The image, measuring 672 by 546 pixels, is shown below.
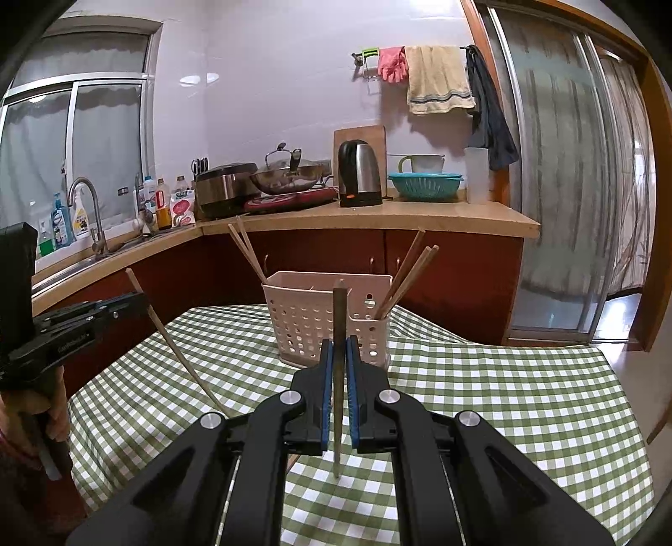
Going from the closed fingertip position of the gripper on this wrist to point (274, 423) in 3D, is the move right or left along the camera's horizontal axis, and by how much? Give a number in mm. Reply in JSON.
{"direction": "left", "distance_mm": 19}

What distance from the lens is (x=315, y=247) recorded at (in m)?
0.762

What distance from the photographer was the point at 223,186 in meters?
0.980

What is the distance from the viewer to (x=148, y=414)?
29.0 centimetres

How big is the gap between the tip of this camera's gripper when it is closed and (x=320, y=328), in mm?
235

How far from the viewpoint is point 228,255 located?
36.24 inches

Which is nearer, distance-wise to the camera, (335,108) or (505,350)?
(505,350)

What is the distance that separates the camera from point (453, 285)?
0.645 meters

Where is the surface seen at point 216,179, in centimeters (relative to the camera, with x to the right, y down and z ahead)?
(-52.4, -44.6, 95.8)

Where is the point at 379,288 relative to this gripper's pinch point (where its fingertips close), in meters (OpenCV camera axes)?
(0.059, -0.028, 0.240)

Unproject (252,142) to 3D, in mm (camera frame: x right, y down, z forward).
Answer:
(-512, -842, 1316)

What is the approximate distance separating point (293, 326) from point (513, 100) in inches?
54.69

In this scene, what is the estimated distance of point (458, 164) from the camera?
0.976m

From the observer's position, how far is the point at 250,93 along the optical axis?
3.903 feet

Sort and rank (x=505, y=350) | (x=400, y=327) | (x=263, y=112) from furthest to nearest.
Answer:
(x=263, y=112) → (x=400, y=327) → (x=505, y=350)

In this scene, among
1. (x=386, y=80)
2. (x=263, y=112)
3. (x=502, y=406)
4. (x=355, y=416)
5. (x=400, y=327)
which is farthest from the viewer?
(x=263, y=112)

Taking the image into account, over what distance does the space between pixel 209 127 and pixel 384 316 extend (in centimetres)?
181.0

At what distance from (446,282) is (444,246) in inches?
3.96

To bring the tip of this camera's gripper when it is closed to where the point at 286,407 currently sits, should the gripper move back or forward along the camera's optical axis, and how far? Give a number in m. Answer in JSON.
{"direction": "back", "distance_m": 0.060}

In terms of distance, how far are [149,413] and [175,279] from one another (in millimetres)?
658

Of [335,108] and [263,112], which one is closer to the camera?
[335,108]

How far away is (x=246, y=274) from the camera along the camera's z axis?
36.12 inches

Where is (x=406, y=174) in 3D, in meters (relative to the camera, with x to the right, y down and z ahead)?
(0.244, -0.387, 0.839)

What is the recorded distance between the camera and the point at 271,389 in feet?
1.199

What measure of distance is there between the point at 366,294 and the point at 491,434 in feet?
1.092

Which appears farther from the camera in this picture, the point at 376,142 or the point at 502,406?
the point at 376,142

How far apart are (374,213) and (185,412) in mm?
607
